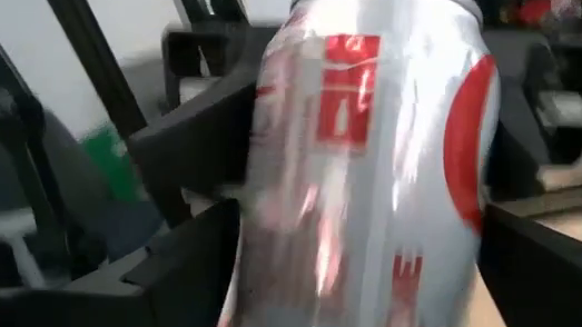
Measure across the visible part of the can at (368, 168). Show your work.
Real span ~ 5.3 cm
Edge pixels: (250, 155), (480, 181)
Apparent span = sqrt((480 - 250)**2 + (181 - 155)**2) = 231 px
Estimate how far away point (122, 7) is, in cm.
257.9
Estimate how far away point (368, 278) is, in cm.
7.2
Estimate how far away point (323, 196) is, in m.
0.074
